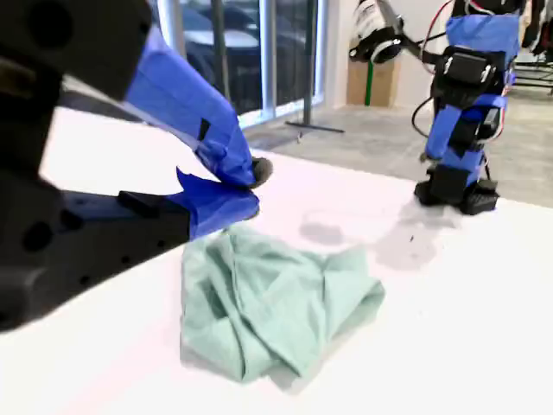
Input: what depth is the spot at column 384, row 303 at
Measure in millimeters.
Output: ~270 millimeters.
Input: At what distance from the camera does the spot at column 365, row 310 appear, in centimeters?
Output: ~26.3 centimeters.
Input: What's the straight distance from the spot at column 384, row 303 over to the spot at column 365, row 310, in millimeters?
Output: ~17 millimeters.
